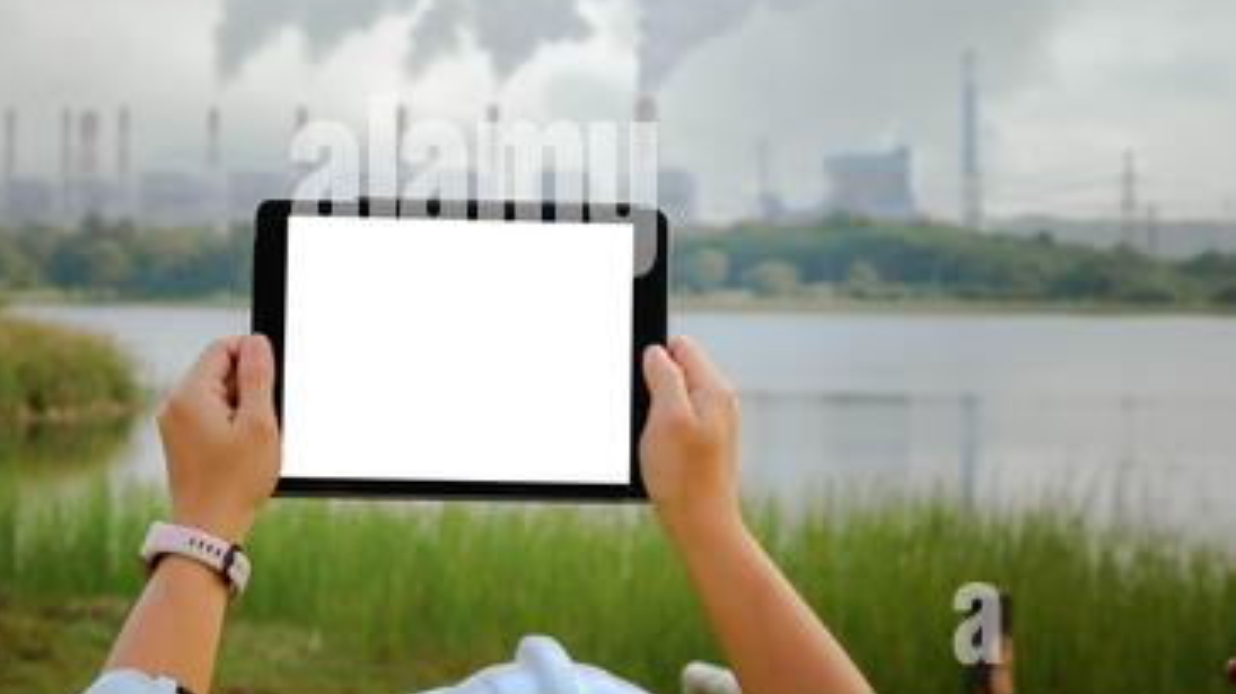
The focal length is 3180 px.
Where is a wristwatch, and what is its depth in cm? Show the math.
Location: (198, 553)
Opposite edges: (147, 533), (248, 570)
Size in the image = √((248 - 147)² + (570 - 533)²) = 108 px
Real size ≈ 5.9 cm
Distance from the camera = focal length × real size / size in the image = 3180 × 5.9 / 108 = 173.7 cm
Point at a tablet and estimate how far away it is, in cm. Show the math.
Location: (458, 347)
Opposite edges: (255, 330), (662, 340)
Size in the image = √((662 - 255)² + (340 - 330)²) = 407 px
Real size ≈ 24.3 cm
Distance from the camera = focal length × real size / size in the image = 3180 × 24.3 / 407 = 189.9 cm
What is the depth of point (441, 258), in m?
1.927
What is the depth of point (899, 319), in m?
2.650
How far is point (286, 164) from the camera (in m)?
2.421
